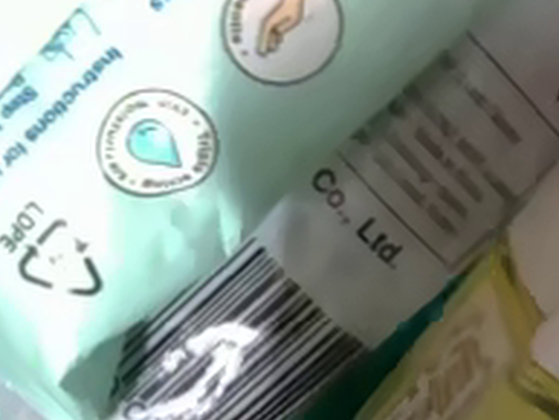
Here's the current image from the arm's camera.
**Question:** For the spot at pixel x=123, y=404 and the spot at pixel x=534, y=409, which is farther from the camera?
**Answer:** the spot at pixel x=123, y=404

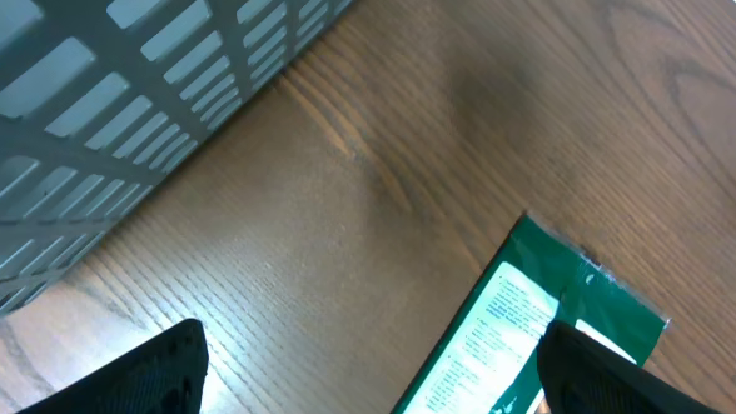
**Question:** For the spot at pixel x=558, y=405 and the spot at pixel x=278, y=195, which is farther from the camera?
**Answer:** the spot at pixel x=278, y=195

